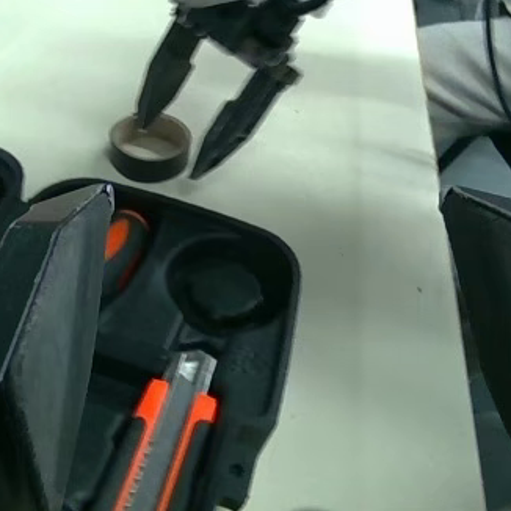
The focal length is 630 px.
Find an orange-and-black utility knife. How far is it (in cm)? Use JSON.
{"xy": [157, 458], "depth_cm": 21.8}
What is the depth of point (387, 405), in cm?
27.0
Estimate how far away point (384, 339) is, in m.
0.30
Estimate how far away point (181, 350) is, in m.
0.26
